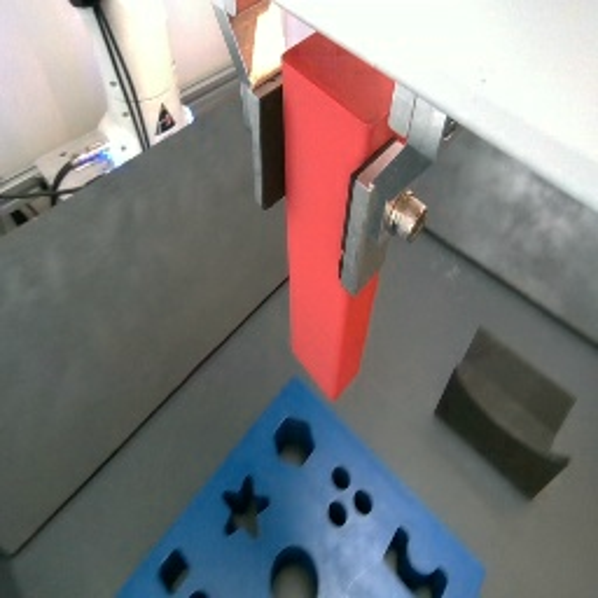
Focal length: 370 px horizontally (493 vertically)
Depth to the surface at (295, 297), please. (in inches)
The surface at (295, 297) sits about 8.0 in away.
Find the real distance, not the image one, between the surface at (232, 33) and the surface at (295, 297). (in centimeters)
10.7 cm
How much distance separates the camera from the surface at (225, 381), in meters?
It's about 0.472 m away.
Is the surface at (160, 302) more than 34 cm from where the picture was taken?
Yes.
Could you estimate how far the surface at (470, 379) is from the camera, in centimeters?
Close to 47.0 cm.
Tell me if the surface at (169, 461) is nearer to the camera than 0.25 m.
No.
